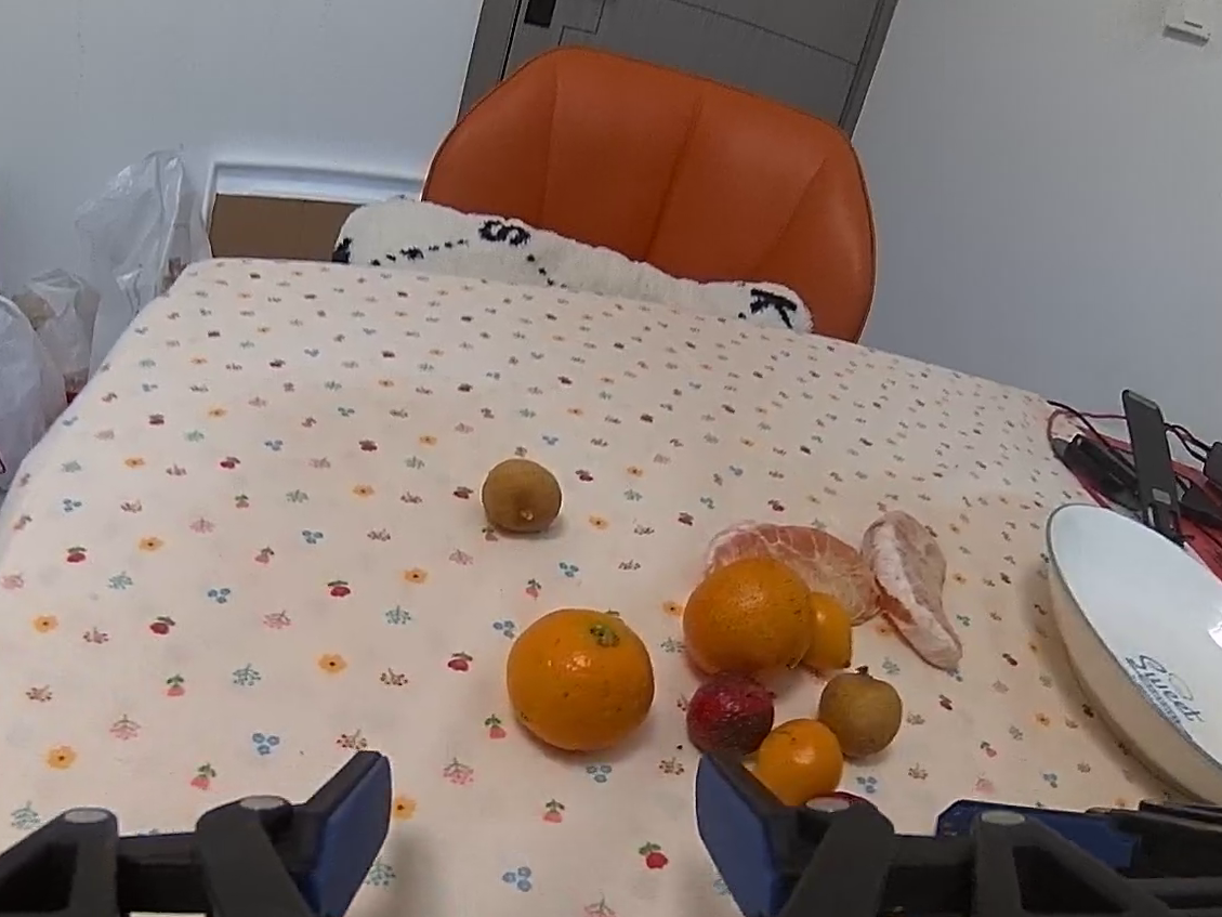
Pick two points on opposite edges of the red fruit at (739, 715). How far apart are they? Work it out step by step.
True size ~ 2.5 cm
Edges: (686, 709), (772, 719)
Size in the image = sqrt((772 - 686)**2 + (719 - 709)**2) = 87 px
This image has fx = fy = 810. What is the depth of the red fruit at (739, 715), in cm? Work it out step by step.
Distance from the camera = focal length * true size / size in the image = 810 * 2.5 / 87 = 23.3 cm
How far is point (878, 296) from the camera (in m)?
1.546
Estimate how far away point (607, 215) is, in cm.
81.6
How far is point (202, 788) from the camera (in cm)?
18.1
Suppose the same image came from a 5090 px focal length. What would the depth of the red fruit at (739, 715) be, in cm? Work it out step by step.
Distance from the camera = focal length * true size / size in the image = 5090 * 2.5 / 87 = 146.3 cm
